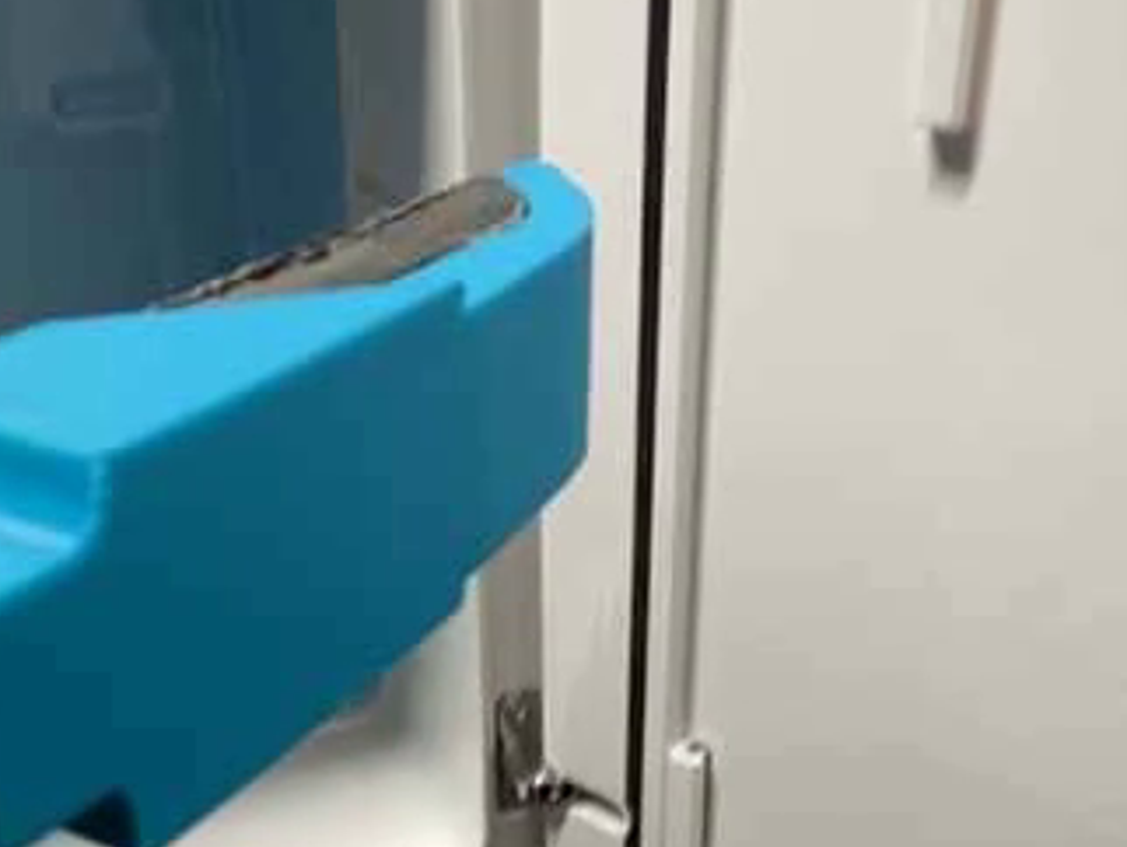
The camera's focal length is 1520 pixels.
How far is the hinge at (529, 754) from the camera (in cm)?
35.8
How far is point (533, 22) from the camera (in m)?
0.313
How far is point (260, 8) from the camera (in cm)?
45.0
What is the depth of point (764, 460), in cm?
30.0
